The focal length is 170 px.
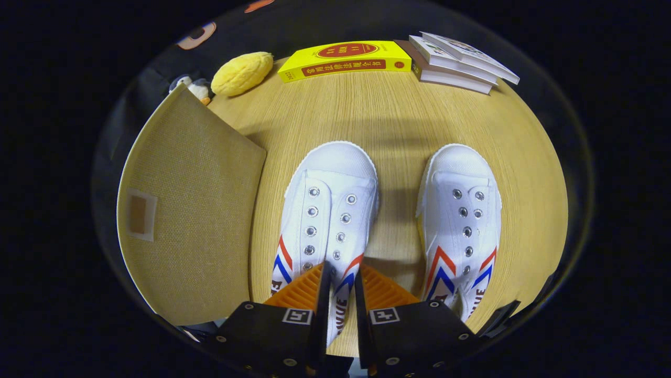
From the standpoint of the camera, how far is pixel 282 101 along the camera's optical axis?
0.27m

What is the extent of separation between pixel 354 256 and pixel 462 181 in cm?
11.8

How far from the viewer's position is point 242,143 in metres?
0.18

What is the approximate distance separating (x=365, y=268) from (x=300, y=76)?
0.39 meters

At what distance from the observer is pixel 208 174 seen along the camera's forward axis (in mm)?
134

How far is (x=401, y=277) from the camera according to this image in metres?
0.14

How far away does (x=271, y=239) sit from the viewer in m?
0.19

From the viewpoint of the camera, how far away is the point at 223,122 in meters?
0.14

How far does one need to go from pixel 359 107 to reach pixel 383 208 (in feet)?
0.57

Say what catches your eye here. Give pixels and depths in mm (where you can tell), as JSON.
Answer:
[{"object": "small toy bird", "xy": [195, 86]}, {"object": "wooden table", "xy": [399, 121], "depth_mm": 200}, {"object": "yellow book", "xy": [344, 60]}, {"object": "yellow plush toy", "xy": [242, 74]}, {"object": "storage box", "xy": [194, 210], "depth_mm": 115}]

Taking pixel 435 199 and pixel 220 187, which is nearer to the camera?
pixel 435 199

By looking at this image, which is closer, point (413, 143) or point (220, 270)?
point (220, 270)

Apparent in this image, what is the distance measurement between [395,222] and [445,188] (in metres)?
0.06

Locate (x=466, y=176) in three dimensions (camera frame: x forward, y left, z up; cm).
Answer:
(12.2, -11.1, 2.0)

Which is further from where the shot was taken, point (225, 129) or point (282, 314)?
point (225, 129)

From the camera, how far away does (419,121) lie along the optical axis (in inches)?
7.62

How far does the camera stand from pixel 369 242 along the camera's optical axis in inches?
6.40

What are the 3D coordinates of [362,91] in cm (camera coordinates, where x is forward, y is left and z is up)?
(23.5, -3.5, 19.9)
